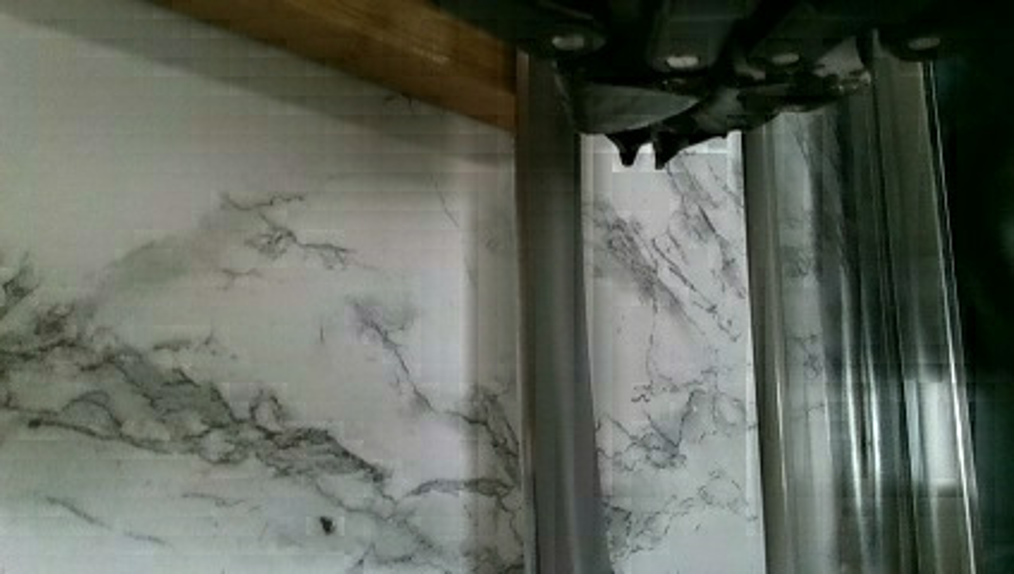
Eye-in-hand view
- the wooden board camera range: 18.5 cm
